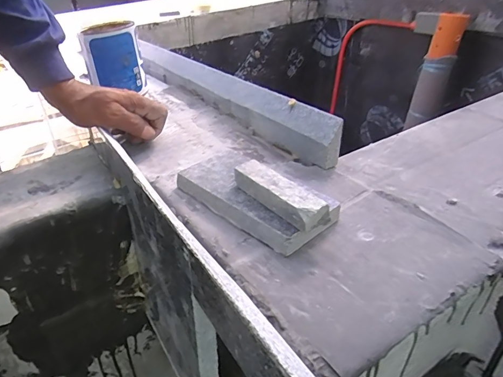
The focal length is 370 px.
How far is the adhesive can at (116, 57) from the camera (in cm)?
64.5
